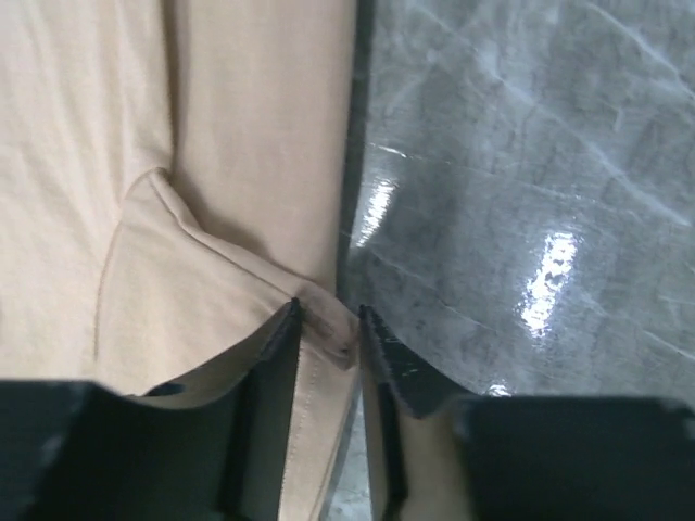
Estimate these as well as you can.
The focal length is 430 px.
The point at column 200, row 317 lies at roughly 168 mm from the camera.
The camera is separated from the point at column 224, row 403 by 64 mm.
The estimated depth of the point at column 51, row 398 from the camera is 33 mm.
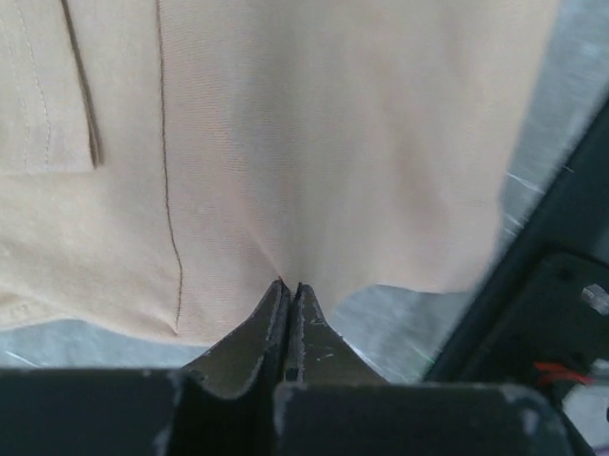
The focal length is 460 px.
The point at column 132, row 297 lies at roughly 197 mm from the camera.
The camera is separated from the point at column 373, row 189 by 190 mm.
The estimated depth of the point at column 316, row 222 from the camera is 187 mm.
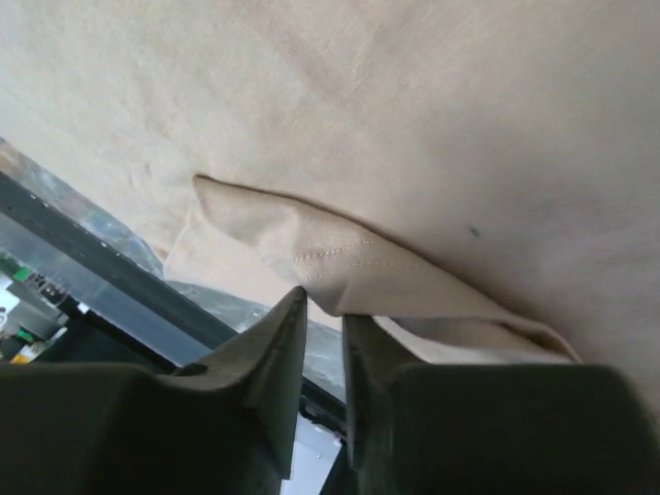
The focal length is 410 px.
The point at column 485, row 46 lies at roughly 69 mm from the camera.
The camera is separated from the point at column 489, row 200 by 94 mm.
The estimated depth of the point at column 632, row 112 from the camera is 66 mm.
